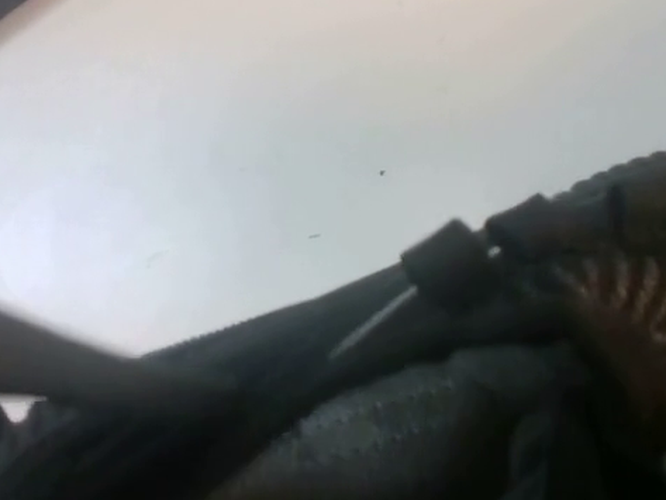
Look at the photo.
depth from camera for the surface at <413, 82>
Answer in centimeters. 48
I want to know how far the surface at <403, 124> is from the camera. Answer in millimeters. 476
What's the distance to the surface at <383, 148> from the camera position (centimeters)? 48
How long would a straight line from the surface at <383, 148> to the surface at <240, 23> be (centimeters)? 14
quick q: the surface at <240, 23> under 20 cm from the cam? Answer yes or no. no
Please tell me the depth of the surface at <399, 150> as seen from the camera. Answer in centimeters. 47
